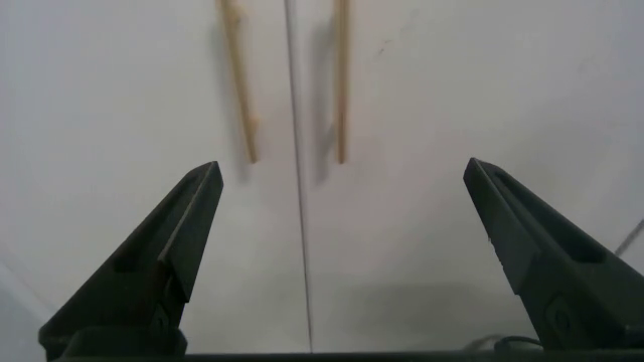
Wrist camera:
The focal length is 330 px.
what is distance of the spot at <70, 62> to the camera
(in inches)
Approximately 10.0 in.
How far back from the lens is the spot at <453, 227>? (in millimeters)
About 392 mm from the camera.
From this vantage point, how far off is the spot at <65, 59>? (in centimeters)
Around 25.1 cm.
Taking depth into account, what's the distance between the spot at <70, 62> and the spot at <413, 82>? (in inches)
I get 10.6 in.
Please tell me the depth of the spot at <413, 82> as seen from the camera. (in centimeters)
Maybe 26.9 cm.
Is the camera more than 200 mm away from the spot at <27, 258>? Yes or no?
yes
